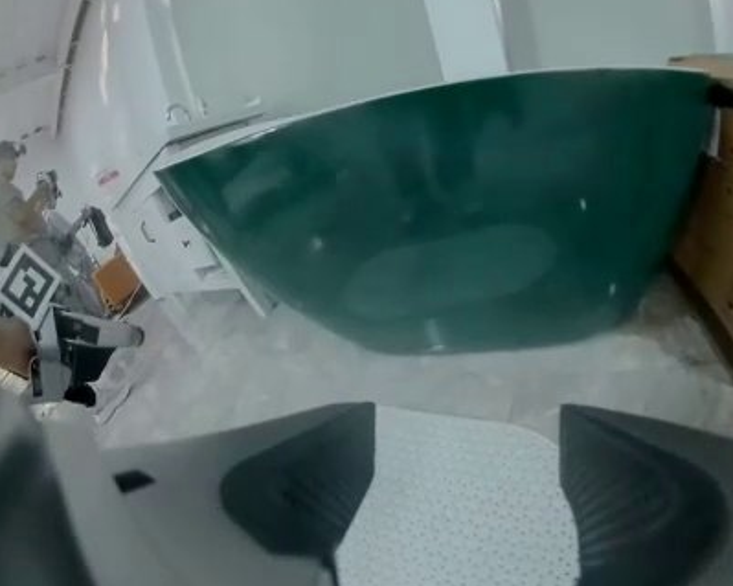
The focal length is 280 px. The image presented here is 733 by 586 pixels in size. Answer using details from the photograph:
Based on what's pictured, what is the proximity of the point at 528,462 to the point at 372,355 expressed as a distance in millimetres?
477

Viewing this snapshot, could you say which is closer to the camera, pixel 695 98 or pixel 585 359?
pixel 695 98

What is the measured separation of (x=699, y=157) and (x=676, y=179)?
5.3cm

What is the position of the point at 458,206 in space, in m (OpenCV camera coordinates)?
(0.118, -0.116, 0.345)

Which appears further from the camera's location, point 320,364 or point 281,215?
point 320,364

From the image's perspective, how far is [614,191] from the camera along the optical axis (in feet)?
0.80

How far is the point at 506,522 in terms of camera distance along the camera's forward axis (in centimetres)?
32.5

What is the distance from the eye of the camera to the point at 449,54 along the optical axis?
2.255ft

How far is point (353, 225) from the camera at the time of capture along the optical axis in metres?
0.43

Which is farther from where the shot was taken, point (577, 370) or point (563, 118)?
point (577, 370)

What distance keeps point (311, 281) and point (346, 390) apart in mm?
304

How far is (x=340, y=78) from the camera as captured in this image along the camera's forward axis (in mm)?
1046

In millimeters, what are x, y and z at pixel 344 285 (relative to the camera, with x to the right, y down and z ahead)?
(-42, -14, 547)

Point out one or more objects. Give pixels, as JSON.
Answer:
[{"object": "bath mat", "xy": [458, 535]}]

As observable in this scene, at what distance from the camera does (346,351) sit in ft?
2.72

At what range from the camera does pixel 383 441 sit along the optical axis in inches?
21.63

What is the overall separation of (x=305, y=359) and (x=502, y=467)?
64.2 centimetres

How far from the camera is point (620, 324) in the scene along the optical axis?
0.44 m
